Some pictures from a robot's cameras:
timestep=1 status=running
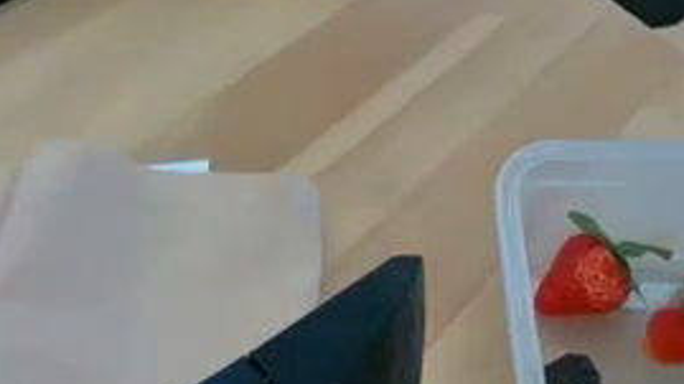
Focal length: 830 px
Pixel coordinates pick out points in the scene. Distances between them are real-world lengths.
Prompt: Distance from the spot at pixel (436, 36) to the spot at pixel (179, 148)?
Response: approximately 136 mm

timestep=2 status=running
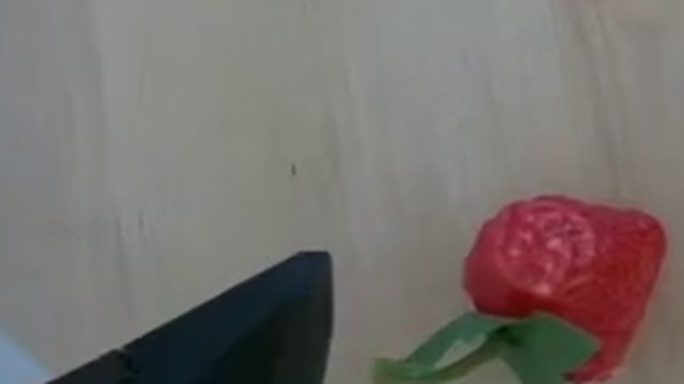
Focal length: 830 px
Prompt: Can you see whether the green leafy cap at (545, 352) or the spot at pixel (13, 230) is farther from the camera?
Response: the spot at pixel (13, 230)

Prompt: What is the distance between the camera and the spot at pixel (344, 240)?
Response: approximately 162 mm

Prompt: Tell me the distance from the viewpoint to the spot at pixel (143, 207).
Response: approximately 175 mm

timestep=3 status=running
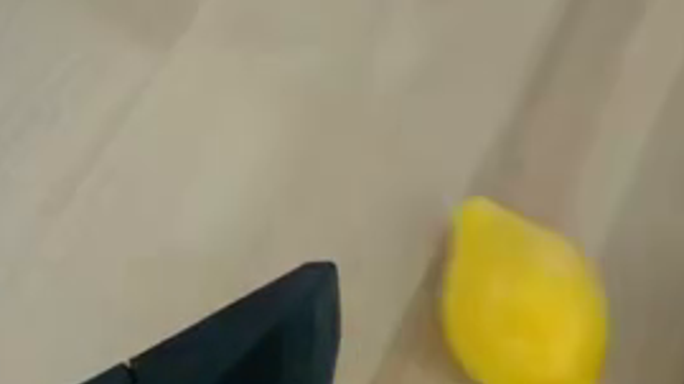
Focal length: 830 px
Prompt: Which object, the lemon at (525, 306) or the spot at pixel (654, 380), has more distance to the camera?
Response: the spot at pixel (654, 380)

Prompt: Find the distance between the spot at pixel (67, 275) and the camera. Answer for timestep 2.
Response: approximately 179 mm

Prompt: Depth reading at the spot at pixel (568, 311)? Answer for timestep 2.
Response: approximately 127 mm

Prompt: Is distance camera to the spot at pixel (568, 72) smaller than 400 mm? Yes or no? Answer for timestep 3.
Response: yes

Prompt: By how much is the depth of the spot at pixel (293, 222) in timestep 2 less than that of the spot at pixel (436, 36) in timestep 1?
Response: 238 mm

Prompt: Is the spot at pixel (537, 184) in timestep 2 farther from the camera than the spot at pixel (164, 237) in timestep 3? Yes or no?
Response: no

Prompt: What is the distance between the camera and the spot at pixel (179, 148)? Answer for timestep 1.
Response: approximately 350 mm

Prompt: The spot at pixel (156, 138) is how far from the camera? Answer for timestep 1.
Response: approximately 353 mm

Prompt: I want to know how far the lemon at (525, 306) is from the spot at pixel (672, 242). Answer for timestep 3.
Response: approximately 72 mm

